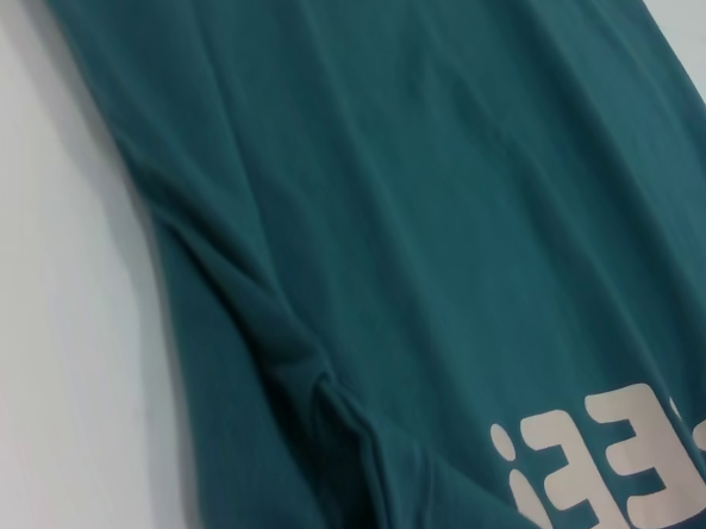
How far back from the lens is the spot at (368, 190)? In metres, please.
about 0.283 metres
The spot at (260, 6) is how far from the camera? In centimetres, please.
about 31.2 centimetres
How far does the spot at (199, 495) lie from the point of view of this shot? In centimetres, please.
about 18.9 centimetres
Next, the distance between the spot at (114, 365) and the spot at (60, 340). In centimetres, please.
about 1.6 centimetres
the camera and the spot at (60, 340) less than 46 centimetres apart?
yes
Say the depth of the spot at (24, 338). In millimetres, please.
about 189 millimetres
